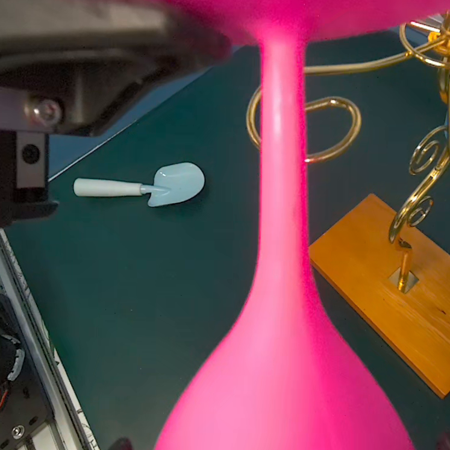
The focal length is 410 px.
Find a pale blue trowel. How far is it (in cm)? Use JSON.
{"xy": [177, 183], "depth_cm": 61.6}
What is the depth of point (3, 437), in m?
0.463
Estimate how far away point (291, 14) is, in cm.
7.6
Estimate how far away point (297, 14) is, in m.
0.076
